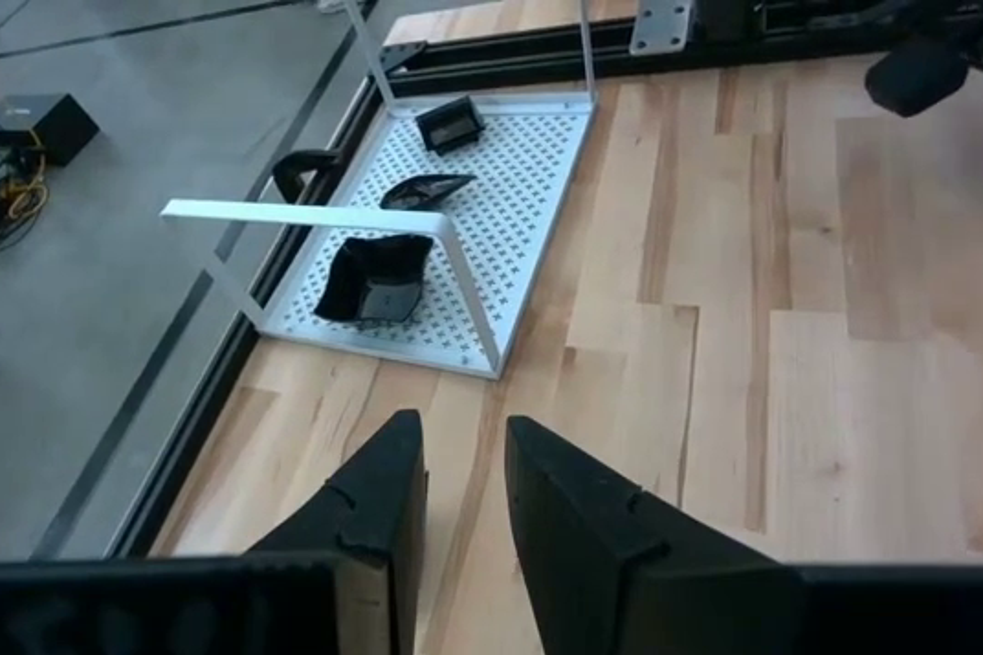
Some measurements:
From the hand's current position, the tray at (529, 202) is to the right.
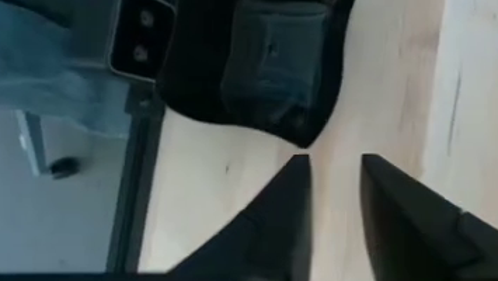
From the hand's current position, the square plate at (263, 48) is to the left.
